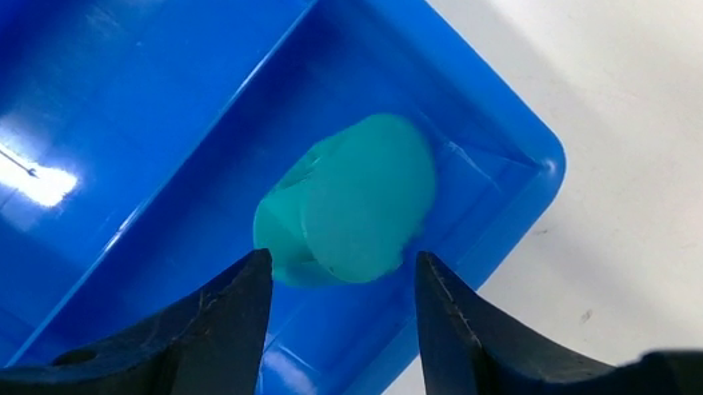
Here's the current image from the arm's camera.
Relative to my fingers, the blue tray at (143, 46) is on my left.
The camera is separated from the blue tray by twenty centimetres.
